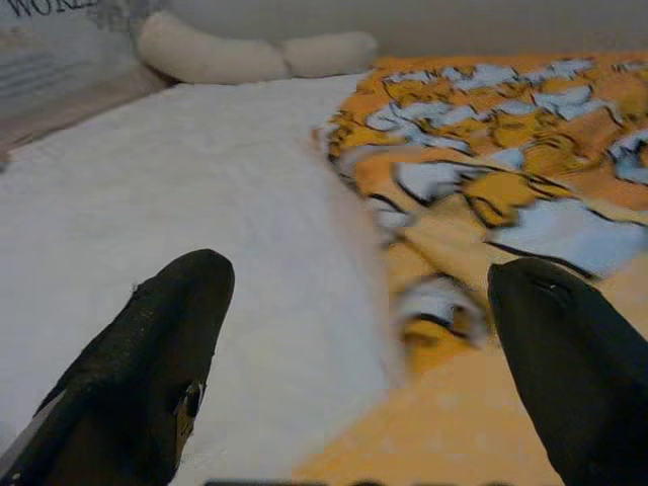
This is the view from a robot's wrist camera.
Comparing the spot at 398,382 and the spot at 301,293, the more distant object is the spot at 301,293.
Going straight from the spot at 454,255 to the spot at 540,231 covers 7 centimetres.
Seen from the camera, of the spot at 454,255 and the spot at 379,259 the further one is the spot at 379,259.
